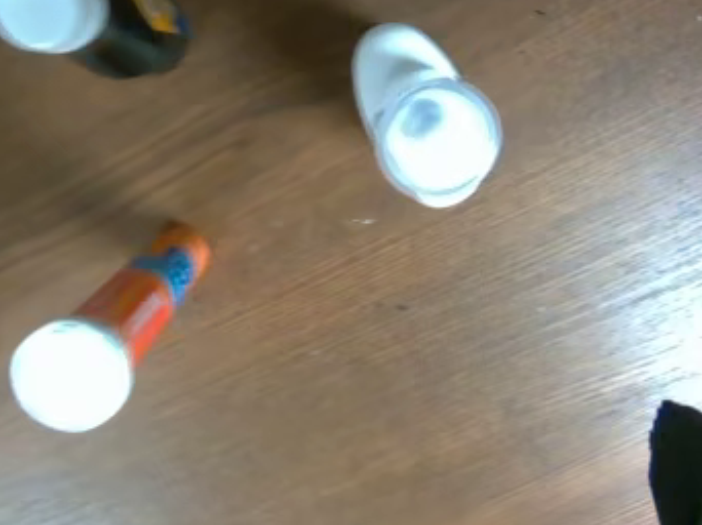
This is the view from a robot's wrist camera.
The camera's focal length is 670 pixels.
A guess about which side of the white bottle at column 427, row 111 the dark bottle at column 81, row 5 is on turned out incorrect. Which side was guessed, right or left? Right.
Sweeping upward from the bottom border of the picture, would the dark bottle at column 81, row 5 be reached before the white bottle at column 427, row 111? No.
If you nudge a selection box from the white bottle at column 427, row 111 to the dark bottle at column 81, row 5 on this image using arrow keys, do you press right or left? Left.
